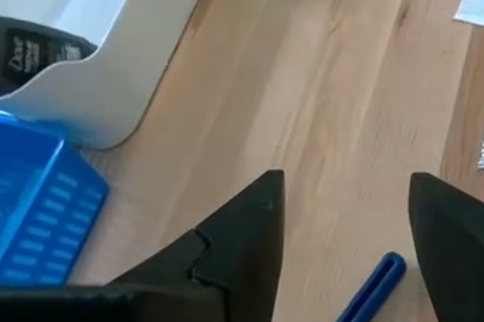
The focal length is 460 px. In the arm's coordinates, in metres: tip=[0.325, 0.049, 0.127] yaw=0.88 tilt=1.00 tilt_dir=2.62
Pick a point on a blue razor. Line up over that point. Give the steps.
Blue razor: pixel (349, 311)
Where the gripper would land: (399, 315)
Gap right in the picture: about -0.020 m
Gap up in the picture: about 0.002 m
Picture right, in the arm's axes = (cos(yaw), sin(yaw)) = (cos(0.88), sin(0.88)) = (0.637, 0.771)
Picture up, in the arm's axes = (-sin(yaw), cos(yaw)) = (-0.771, 0.637)
Move = gap right * picture right + gap up * picture up = -0.020 * (0.637, 0.771) + 0.002 * (-0.771, 0.637) = (-0.014, -0.014) m
New position = tip + move = (0.325, 0.049) + (-0.014, -0.014) = (0.311, 0.035) m
Length of the move = sqrt((-0.014)^2 + (-0.014)^2) = 0.01980 m
Lined up before moving (within 0.02 m)? 0.01980 < 0.02, so yes
